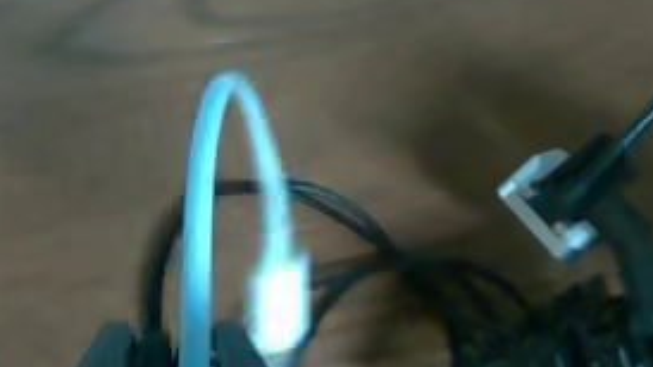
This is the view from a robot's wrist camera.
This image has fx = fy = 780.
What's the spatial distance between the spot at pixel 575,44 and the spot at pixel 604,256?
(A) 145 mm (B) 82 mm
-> (A)
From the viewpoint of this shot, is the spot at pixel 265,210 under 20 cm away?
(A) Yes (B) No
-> (B)
